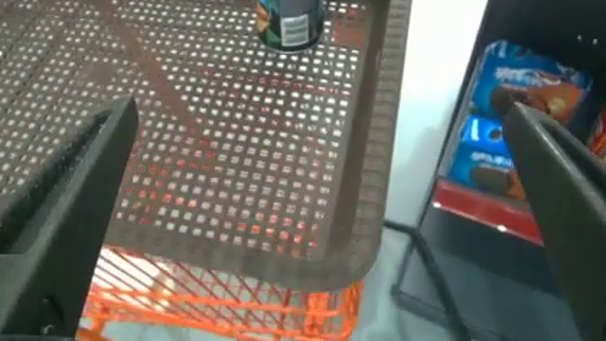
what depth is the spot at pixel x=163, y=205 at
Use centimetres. The camera is 38.2cm from the spot at pixel x=163, y=205.
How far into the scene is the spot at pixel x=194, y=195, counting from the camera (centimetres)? About 38.8cm.
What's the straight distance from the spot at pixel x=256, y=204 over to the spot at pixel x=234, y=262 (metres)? Around 0.104m.
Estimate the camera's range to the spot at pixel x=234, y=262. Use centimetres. Roughly 28.1cm.
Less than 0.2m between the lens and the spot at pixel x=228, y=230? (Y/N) N
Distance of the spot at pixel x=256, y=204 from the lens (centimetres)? Its depth is about 38.2cm.
